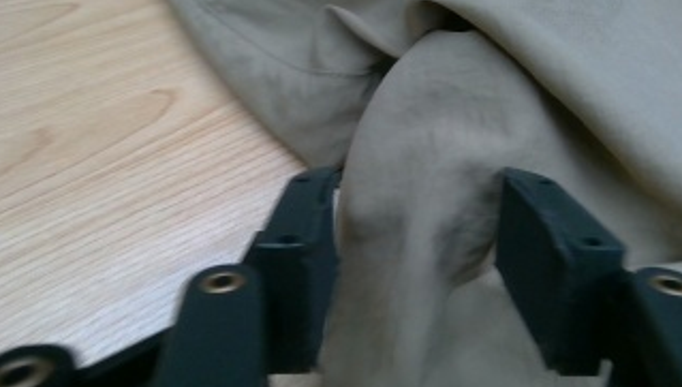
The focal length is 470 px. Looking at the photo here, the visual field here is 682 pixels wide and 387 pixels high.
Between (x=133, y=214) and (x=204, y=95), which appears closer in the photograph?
(x=133, y=214)

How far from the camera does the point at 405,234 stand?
0.322 feet

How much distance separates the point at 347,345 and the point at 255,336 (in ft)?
0.153

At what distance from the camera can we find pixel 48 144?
16.2cm

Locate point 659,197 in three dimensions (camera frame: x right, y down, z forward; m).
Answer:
(0.082, 0.001, 0.114)

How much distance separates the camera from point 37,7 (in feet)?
0.640

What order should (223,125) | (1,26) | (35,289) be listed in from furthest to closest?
(1,26), (223,125), (35,289)

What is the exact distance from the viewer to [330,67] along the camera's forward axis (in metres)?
0.159

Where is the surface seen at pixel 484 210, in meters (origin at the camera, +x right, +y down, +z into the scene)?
(0.032, 0.004, 0.102)

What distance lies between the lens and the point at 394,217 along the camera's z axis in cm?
10.1

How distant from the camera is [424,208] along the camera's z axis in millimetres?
98

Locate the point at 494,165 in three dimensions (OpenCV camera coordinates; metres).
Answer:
(0.035, -0.006, 0.102)

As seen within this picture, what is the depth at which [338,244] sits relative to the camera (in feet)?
0.362

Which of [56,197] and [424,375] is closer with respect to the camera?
[424,375]

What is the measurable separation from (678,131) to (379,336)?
0.309ft

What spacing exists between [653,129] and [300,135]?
4.13 inches

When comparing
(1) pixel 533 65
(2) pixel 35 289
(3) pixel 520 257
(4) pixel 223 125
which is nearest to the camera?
(3) pixel 520 257

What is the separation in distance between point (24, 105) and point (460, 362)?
16.8 cm

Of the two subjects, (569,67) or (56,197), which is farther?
(56,197)

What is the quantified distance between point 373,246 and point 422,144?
0.026m

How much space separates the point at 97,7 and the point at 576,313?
21.0 centimetres

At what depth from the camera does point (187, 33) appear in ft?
0.625

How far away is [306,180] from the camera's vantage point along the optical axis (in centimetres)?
9.9
